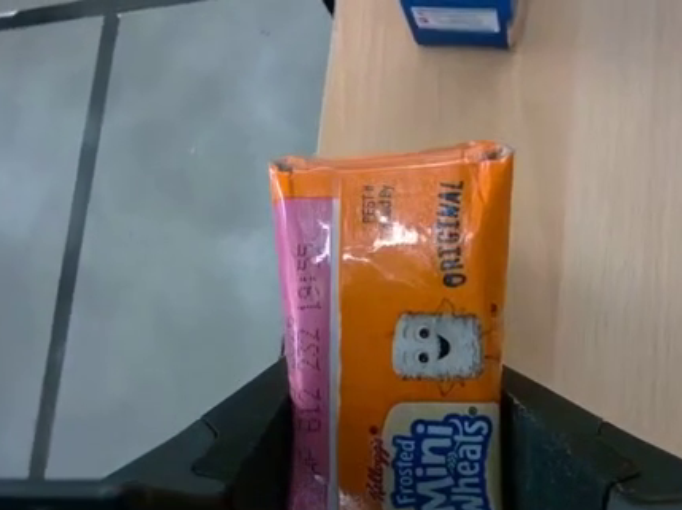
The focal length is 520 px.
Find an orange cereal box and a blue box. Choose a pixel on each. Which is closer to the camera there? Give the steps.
Orange cereal box: pixel (393, 221), depth ≈ 7.9 cm
Blue box: pixel (474, 29), depth ≈ 19.8 cm
Depths: 7.9 < 19.8
Answer: orange cereal box
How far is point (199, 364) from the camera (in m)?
1.43
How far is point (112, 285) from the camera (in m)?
1.59
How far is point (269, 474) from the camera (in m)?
0.08
